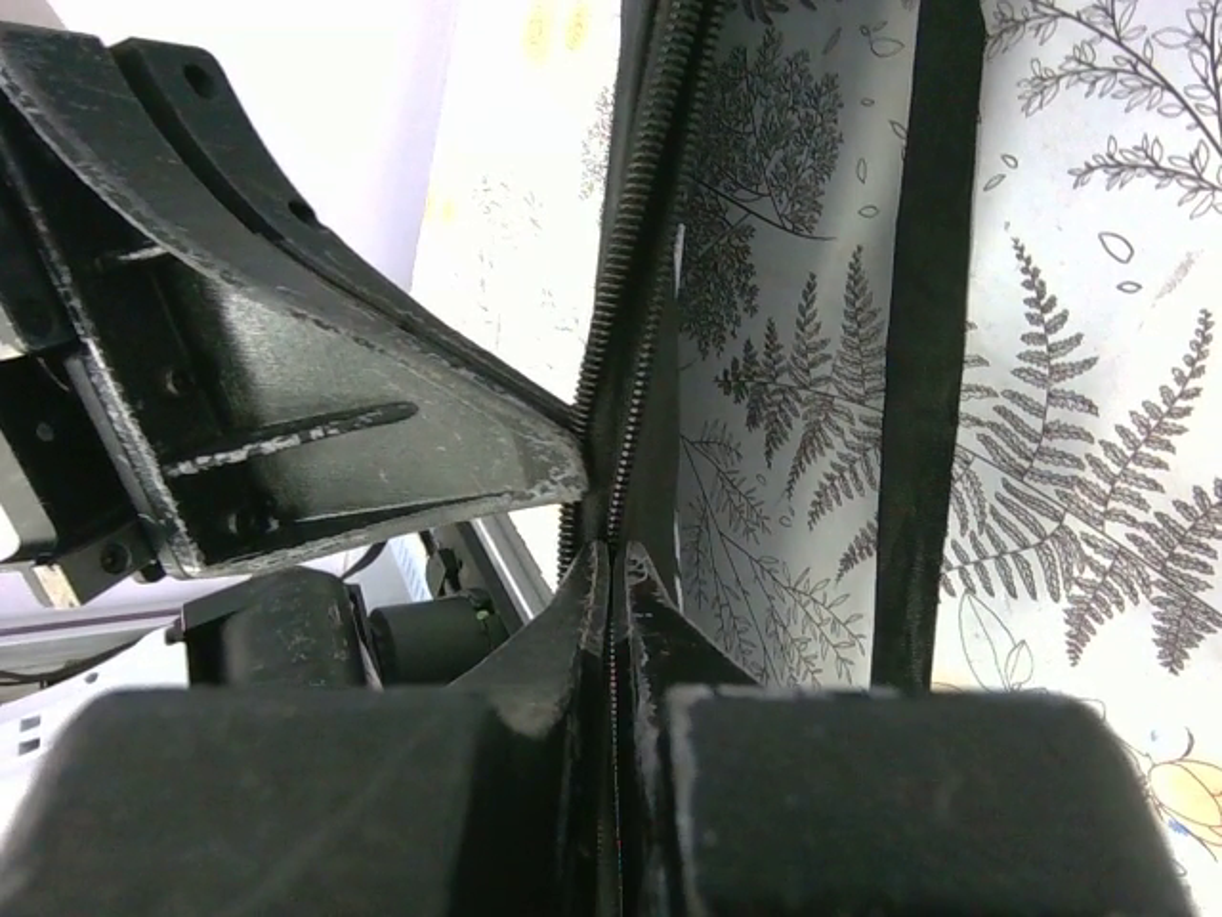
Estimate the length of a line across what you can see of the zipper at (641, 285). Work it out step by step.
Actual size ≈ 1.4 cm
Opposite edges: (598, 277), (673, 291)
Size in the image = √((673 - 598)² + (291 - 277)²) = 76 px
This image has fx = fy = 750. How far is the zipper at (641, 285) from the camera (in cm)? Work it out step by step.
Distance from the camera = focal length · actual size / size in the image = 750 · 1.4 / 76 = 13.8 cm
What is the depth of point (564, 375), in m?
0.357
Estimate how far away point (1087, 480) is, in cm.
16.2
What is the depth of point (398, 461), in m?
0.147
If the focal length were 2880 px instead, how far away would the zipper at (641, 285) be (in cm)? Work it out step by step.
Distance from the camera = focal length · actual size / size in the image = 2880 · 1.4 / 76 = 53.1 cm
